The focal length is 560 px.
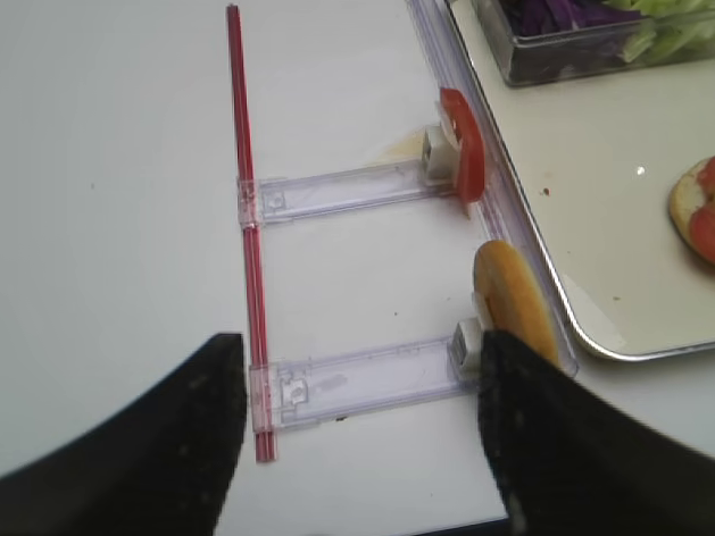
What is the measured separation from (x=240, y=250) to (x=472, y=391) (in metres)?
0.177

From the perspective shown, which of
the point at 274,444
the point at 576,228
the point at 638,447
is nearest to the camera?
the point at 638,447

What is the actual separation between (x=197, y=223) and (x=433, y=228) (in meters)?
0.166

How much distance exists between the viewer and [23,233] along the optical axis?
1.302ft

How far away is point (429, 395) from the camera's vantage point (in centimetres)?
32.9

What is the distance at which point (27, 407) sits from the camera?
0.338 m

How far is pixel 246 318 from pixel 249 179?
11.1 centimetres

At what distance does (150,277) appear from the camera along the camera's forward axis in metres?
0.375

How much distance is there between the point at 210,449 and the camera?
98 millimetres

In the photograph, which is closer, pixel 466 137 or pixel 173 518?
pixel 173 518

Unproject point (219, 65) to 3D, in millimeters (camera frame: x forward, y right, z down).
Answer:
(468, -117, -173)

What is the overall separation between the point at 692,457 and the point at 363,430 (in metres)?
0.262

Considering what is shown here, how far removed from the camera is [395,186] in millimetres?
400

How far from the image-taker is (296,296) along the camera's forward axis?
363 millimetres

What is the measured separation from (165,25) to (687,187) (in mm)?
443

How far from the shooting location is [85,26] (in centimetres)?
50.0

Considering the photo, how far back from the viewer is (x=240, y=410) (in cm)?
11.6

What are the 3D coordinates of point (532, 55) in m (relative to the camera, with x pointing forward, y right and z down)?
(0.413, 0.132, -0.160)

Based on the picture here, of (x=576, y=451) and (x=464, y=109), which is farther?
(x=464, y=109)

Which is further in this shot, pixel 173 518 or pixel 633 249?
pixel 633 249

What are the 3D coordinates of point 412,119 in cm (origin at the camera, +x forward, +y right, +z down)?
(43.0, 4.3, -11.6)

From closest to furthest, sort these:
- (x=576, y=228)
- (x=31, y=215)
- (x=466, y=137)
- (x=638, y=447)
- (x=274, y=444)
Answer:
(x=638, y=447), (x=274, y=444), (x=466, y=137), (x=576, y=228), (x=31, y=215)

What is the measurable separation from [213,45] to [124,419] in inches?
18.16
